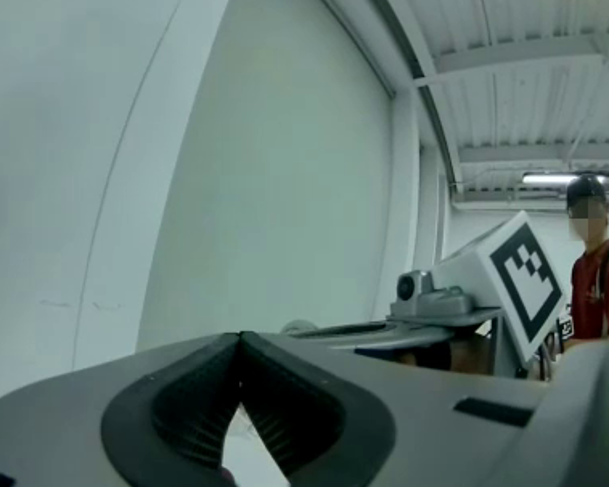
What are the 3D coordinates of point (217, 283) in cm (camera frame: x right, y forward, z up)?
(-21.9, 59.4, -10.7)

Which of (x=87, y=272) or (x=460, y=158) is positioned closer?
(x=87, y=272)

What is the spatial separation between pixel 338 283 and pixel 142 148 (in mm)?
999

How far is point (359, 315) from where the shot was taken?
4.613 feet

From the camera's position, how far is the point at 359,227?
1.30 meters

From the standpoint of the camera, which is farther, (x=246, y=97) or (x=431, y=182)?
(x=431, y=182)

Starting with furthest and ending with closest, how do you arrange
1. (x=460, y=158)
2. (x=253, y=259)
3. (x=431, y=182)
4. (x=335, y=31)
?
(x=460, y=158) > (x=431, y=182) > (x=335, y=31) > (x=253, y=259)

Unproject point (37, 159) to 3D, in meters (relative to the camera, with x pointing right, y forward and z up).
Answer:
(-0.321, 0.171, 0.101)

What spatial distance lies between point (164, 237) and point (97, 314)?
0.790 ft

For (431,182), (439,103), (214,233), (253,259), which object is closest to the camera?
(214,233)

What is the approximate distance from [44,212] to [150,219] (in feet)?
0.50

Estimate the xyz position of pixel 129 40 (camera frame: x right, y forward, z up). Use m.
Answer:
(-0.254, 0.235, 0.321)

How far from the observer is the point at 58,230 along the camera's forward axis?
8.10 inches

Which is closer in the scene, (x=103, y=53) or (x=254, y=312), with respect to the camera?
(x=103, y=53)

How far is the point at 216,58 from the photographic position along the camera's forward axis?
524 mm

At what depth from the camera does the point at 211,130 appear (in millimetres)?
538

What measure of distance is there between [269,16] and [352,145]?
28.35 inches

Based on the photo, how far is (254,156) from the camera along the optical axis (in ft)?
2.19

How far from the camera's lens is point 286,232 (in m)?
0.81

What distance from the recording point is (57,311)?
0.685ft

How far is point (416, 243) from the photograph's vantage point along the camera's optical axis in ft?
8.48

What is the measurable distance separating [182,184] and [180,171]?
30mm

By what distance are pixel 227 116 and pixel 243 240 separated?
0.35m
